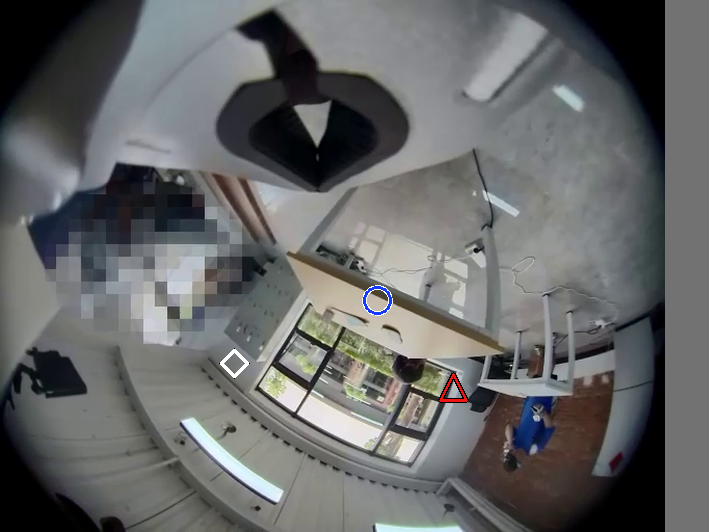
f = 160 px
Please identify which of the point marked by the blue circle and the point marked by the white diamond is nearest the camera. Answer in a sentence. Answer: It looks like the point marked by the blue circle is nearer.
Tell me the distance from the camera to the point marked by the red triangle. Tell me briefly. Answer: Roughly 2.10 m.
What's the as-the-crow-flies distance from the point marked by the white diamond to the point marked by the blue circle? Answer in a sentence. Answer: It comes to 3.32 m.
